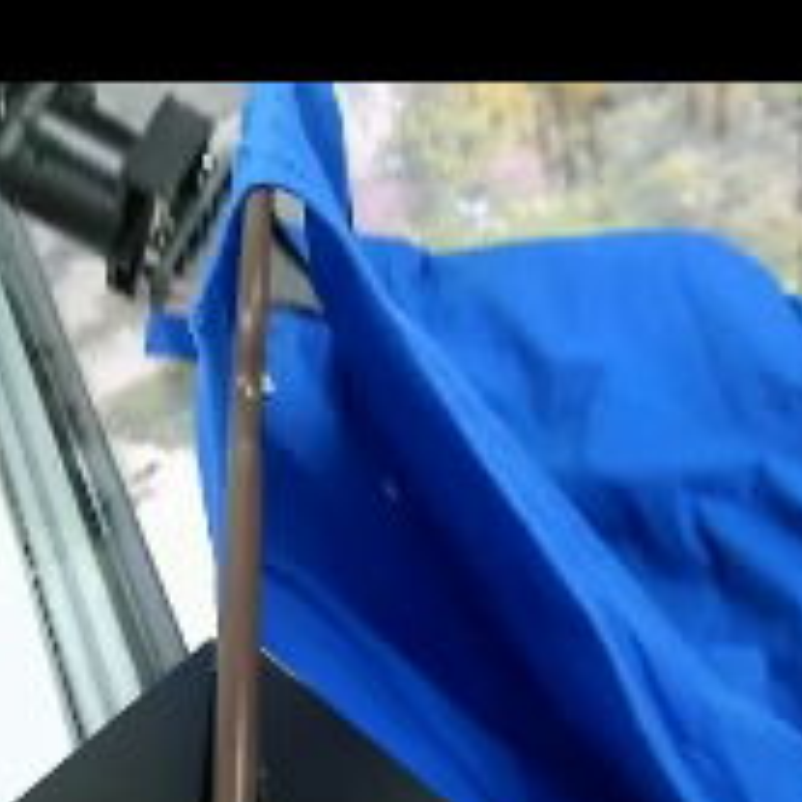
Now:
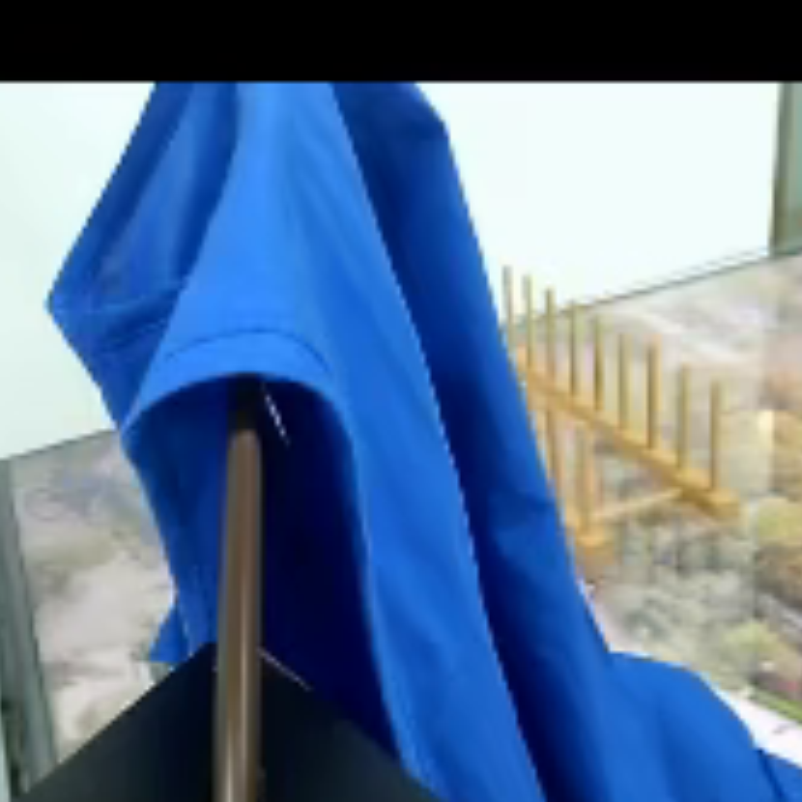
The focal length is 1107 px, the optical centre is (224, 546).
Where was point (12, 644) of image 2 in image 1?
[27, 303]
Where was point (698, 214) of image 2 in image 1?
out of view
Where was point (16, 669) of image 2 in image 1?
[37, 327]
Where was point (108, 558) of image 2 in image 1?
hidden
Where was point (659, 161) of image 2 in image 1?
out of view
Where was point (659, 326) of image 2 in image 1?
out of view
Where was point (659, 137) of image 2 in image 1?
out of view
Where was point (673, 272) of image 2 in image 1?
out of view
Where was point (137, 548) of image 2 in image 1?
hidden
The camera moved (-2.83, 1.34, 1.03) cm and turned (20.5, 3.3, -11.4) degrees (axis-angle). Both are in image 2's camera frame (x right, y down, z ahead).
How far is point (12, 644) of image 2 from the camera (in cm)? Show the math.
In image 1: (27, 303)
Lens distortion: small
Corrected for the turn = (27, 303) rotated by (-20.5, -3.3, 11.4) degrees = (-23, 661)
Parallax in x = -23 − 12 = -35 px
Pixels from centre = -23 − 224 = -247 px
Depth = (focal length × move right − pixels from centre × move ahead) / parallax = (1107 × (-2.83) − (-247) × 1.03) / (-35) = (-3132.81 − (-254.41)) / (-35) = -2878.4 / (-35) = 82.2 cm
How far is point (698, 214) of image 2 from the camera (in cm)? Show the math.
In image 1: out of view, so can't triangulate
Depth by eye ≈ 120.9 cm
